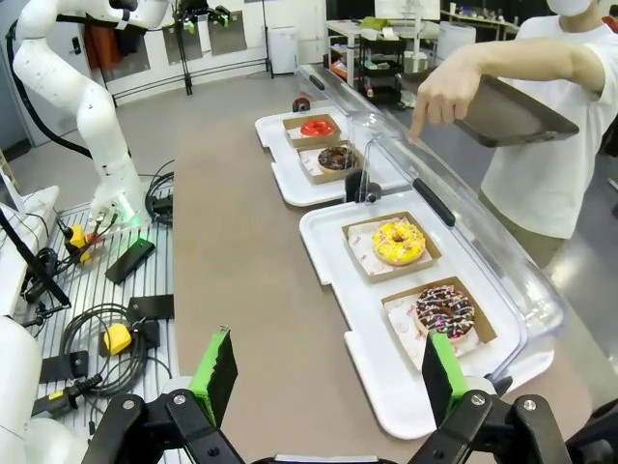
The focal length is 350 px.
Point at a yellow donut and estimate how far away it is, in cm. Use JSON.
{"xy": [398, 241], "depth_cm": 64.0}
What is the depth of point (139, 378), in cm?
62.6
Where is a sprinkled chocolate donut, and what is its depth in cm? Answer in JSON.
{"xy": [338, 159], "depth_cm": 83.5}
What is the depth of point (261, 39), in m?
4.04
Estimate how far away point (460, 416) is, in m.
0.08
